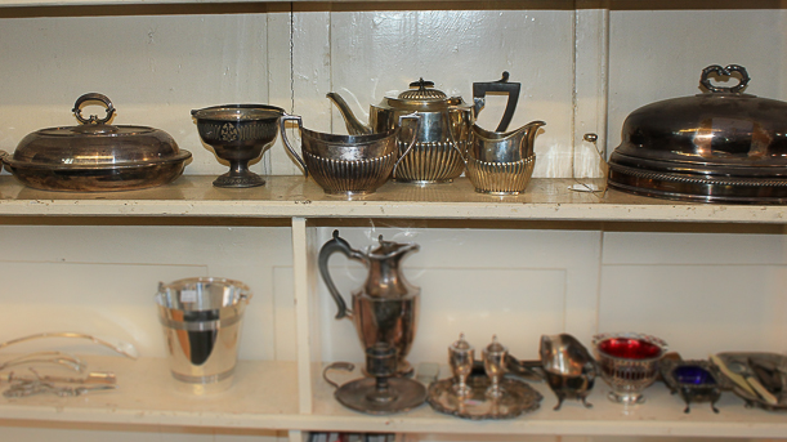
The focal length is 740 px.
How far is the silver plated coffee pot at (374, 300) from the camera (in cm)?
156.6
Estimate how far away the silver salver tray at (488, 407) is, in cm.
147.9
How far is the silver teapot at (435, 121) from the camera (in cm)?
150.3
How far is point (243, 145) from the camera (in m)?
1.488
